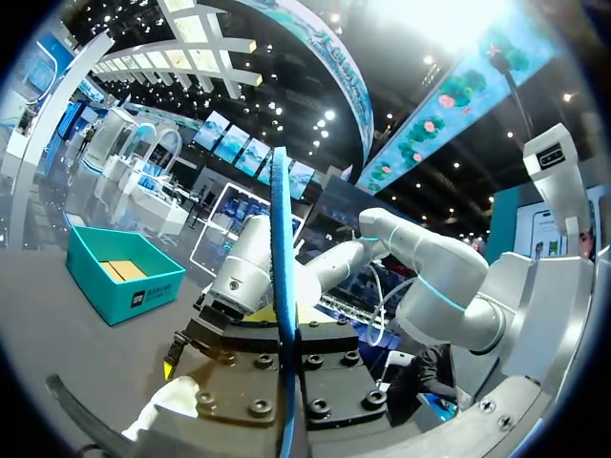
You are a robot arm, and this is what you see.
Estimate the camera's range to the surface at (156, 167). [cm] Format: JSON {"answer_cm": 469.3}
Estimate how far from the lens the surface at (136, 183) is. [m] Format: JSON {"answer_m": 4.210}
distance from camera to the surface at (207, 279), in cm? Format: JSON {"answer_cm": 345.7}
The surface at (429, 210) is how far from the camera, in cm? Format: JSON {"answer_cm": 597.6}
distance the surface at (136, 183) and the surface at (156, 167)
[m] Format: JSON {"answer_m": 0.808}
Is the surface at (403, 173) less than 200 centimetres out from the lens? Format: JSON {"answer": false}
